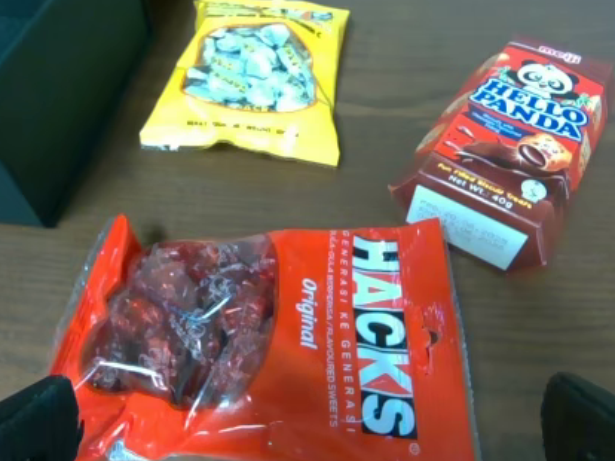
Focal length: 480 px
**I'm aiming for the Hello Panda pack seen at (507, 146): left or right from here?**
Right

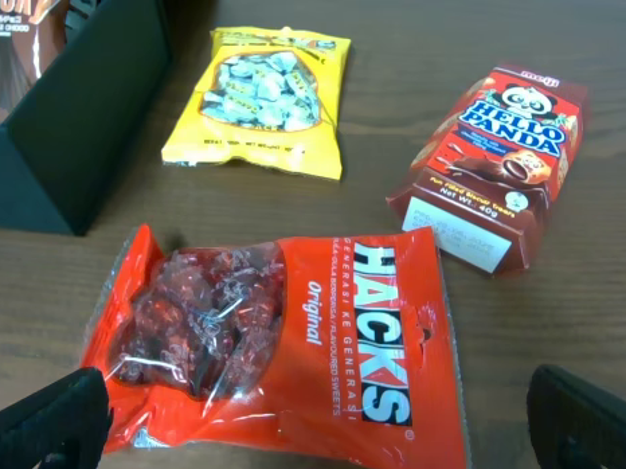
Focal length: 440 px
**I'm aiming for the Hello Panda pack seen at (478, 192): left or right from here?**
Right

